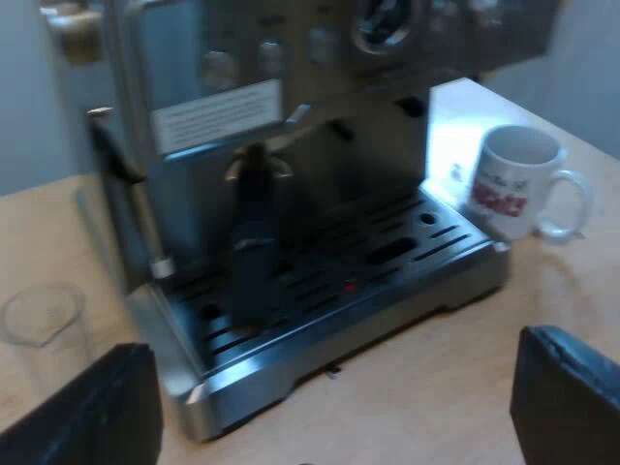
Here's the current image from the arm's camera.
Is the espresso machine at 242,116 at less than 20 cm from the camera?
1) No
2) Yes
1)
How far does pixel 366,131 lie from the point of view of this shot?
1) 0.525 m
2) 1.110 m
1)
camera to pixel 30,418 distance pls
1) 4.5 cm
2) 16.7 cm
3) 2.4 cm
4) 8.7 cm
4)
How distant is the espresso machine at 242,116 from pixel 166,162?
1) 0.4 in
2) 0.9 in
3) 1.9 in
3)
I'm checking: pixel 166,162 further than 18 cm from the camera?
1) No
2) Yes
2)
